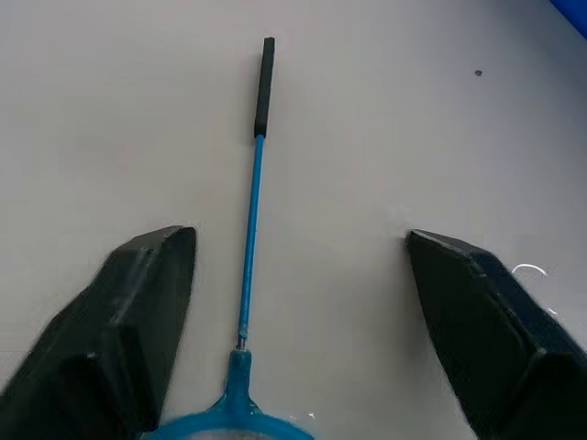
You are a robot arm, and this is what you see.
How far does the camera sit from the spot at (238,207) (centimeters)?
Approximately 10.1cm.
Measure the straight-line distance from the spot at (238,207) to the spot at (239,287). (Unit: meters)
The distance is about 0.022m.
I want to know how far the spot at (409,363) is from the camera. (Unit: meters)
0.089m from the camera.
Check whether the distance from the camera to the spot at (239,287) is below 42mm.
no
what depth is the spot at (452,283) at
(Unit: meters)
The camera is 0.075m from the spot at (452,283).
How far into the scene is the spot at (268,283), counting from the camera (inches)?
Estimated at 3.7in.
